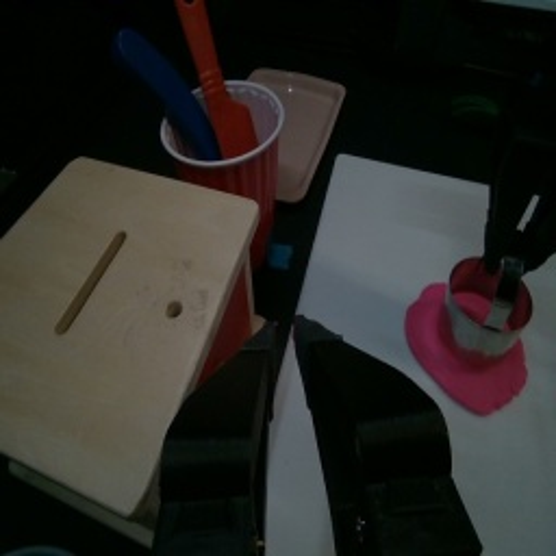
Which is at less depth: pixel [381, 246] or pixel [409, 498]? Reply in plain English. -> The nearer to the camera, of pixel [381, 246] and pixel [409, 498], is pixel [409, 498].
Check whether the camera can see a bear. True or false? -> False
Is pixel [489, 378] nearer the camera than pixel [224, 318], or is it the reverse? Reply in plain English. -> Of the two, pixel [489, 378] and pixel [224, 318], the one nearest the camera is pixel [224, 318].
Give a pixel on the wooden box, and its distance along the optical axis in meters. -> [109, 305], 0.175 meters
